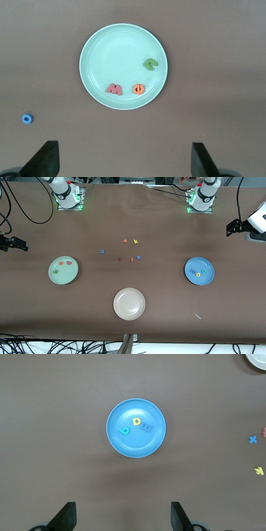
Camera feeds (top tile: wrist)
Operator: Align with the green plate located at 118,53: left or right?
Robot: From what I can see, left.
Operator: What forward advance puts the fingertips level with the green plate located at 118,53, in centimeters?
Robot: 36.3 centimeters along the approach axis.
